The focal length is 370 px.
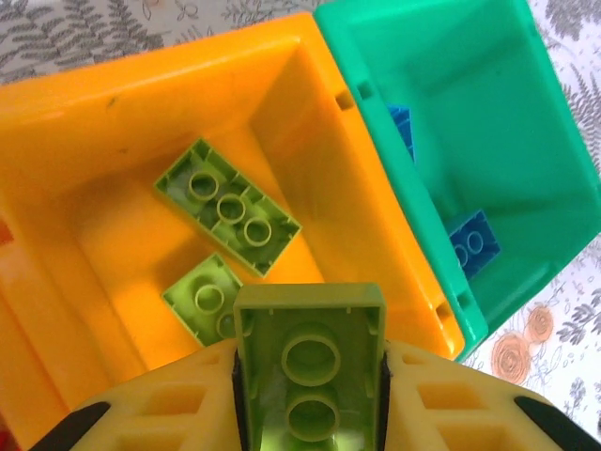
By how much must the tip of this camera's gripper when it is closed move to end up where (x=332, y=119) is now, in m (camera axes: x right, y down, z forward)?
(0.009, -0.073, 0.040)

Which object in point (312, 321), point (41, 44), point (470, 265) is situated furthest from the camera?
point (470, 265)

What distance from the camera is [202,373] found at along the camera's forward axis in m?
0.074

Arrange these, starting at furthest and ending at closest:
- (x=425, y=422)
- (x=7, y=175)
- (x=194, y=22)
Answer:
(x=194, y=22) > (x=7, y=175) > (x=425, y=422)

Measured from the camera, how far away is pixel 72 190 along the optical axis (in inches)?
6.22

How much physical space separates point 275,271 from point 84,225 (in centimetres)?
9.2

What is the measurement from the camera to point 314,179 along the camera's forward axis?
0.163 m

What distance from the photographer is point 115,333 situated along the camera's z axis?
0.516 ft

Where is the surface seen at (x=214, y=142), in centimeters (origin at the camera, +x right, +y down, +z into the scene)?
(-4.5, -4.3, 18.6)

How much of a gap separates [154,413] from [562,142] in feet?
0.713

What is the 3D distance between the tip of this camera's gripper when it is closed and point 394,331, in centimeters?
7.8

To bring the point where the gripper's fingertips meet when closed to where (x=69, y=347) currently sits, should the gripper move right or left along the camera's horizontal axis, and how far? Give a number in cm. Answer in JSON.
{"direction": "left", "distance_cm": 6.2}

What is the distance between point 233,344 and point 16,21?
0.588 feet

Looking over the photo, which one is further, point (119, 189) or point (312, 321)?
point (119, 189)

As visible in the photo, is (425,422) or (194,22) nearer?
(425,422)

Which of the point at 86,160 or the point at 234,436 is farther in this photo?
the point at 86,160

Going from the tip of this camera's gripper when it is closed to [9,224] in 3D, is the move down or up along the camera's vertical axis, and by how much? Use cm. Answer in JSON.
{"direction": "up", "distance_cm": 3.5}

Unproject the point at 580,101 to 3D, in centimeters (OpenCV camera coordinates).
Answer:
(24.6, -11.1, 32.2)

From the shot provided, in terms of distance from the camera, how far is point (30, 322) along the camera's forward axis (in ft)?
0.294

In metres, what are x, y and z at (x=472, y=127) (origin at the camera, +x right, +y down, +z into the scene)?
(0.104, -0.060, 0.223)

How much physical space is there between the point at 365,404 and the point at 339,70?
4.31 inches

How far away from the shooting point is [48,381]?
0.090 metres

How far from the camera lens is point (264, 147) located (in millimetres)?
190

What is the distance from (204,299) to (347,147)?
93 mm

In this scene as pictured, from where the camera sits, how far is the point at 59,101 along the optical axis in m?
0.097

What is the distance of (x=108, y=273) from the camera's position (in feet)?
0.534
